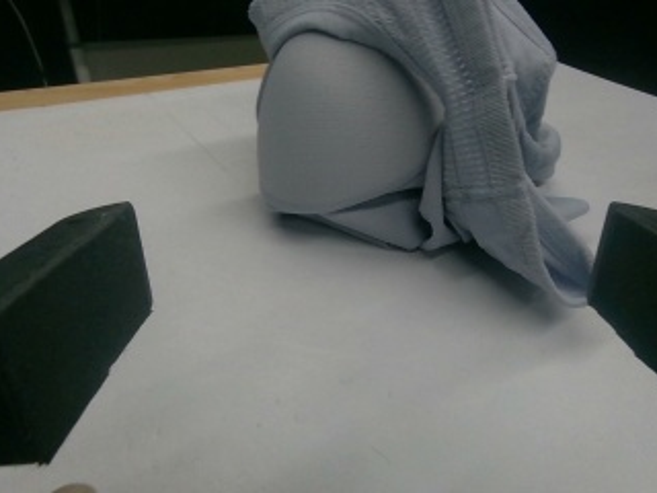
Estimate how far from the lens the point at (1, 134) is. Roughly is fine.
About 31 cm
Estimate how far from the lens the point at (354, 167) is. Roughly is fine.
About 21 cm
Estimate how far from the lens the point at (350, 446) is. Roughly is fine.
About 15 cm
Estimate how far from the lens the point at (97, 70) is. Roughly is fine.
About 149 cm
